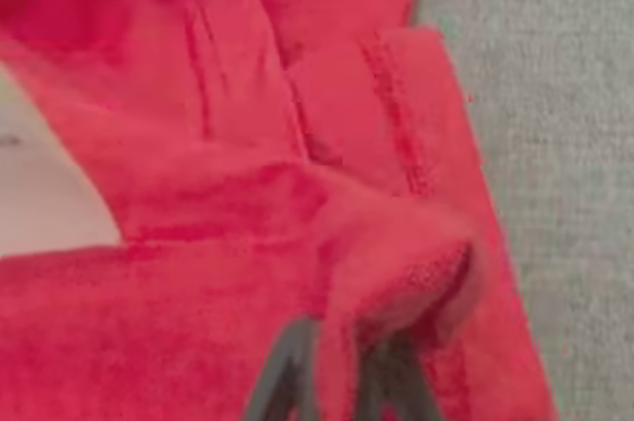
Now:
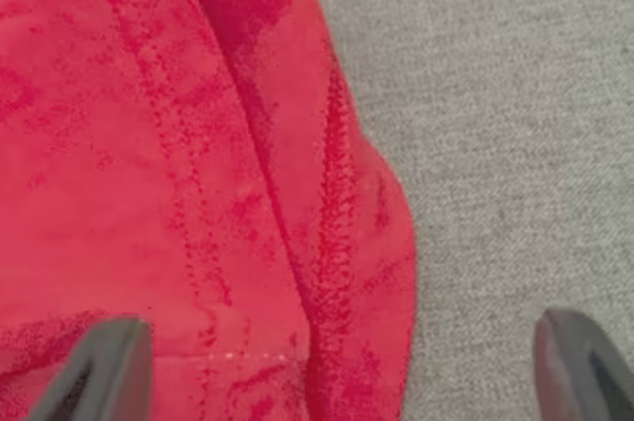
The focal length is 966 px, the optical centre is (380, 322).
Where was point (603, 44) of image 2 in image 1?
out of view
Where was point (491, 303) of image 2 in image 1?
out of view
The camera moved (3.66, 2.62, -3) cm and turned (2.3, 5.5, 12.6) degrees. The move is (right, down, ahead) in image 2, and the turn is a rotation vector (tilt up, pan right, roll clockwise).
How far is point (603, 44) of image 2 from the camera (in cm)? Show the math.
Match in image 1: out of view, so can't triangulate
Estimated depth ≈ 20.5 cm
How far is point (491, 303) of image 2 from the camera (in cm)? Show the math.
Match in image 1: out of view, so can't triangulate
Estimated depth ≈ 16.8 cm
